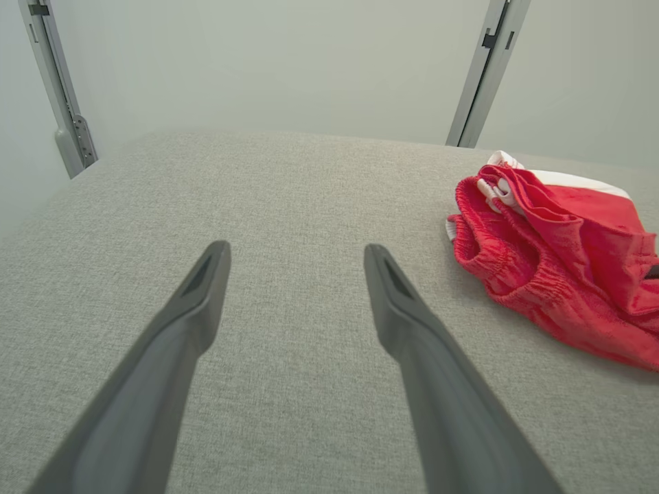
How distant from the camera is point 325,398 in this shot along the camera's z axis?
196 millimetres

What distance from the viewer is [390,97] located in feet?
2.651

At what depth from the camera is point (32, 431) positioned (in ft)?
0.525

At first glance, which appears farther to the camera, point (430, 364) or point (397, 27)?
point (397, 27)

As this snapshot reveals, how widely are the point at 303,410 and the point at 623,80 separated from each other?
99.8 cm

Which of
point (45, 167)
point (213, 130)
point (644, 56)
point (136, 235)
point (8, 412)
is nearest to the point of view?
point (8, 412)

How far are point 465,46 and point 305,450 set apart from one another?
0.843m

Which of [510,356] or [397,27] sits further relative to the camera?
[397,27]

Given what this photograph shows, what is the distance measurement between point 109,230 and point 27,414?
15.7 centimetres

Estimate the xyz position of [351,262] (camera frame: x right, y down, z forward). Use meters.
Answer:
(0.017, 0.012, 0.272)

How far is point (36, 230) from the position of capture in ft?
0.897

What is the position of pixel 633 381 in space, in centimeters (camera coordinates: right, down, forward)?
(19.2, 8.5, 22.8)

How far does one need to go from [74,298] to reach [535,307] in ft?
1.027

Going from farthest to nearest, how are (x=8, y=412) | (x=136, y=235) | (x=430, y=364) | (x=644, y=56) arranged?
1. (x=644, y=56)
2. (x=136, y=235)
3. (x=8, y=412)
4. (x=430, y=364)

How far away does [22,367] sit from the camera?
17.9 centimetres

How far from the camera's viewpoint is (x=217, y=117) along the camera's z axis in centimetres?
83.3

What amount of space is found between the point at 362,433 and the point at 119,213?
0.276 m

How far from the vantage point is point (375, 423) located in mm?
192

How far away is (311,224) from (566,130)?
0.838 meters

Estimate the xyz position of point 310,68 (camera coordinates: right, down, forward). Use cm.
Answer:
(-4.3, -41.8, 76.5)

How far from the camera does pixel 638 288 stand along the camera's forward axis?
0.210 metres

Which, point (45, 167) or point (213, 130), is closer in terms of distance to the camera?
point (213, 130)

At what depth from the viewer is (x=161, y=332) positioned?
69 mm
